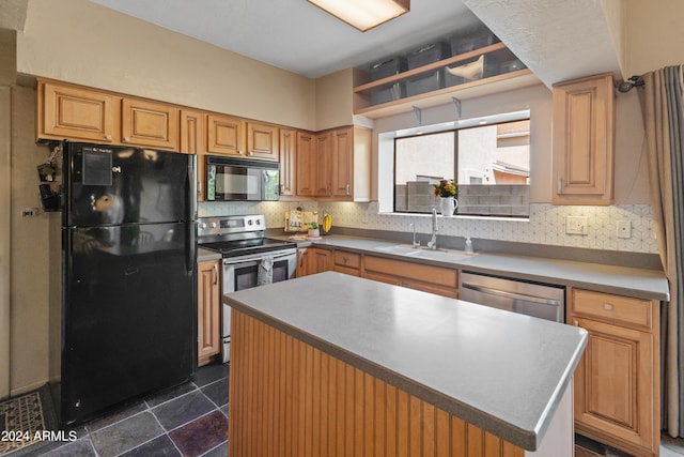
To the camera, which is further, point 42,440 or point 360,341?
point 42,440

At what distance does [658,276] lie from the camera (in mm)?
2088

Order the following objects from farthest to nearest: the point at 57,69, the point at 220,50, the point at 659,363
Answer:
the point at 220,50, the point at 57,69, the point at 659,363

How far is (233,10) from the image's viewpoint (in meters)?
2.51

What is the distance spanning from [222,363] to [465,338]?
2.45 meters

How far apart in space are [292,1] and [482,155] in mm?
2087

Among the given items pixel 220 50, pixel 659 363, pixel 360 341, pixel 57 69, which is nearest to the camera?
pixel 360 341

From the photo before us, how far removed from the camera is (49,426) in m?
2.14

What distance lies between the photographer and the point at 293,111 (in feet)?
12.3

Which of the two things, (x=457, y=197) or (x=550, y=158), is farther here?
(x=457, y=197)

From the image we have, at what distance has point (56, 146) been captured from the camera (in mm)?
2400

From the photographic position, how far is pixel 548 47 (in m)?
1.77

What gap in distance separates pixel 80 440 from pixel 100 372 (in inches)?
14.1

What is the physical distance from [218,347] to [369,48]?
2.91m

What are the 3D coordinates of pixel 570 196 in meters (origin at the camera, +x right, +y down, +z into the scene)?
(1.49, -0.21, 2.28)

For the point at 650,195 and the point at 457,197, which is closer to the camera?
the point at 650,195

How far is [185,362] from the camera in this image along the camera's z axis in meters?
2.58

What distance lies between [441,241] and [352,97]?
1.70m

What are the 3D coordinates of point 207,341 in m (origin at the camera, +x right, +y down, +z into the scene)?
(-1.09, 0.92, 2.86)

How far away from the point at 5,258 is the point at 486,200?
3828mm

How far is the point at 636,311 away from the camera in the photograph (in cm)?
183

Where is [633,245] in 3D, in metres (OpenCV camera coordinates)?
(1.92, 0.11, 2.31)

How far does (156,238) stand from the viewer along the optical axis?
238 cm
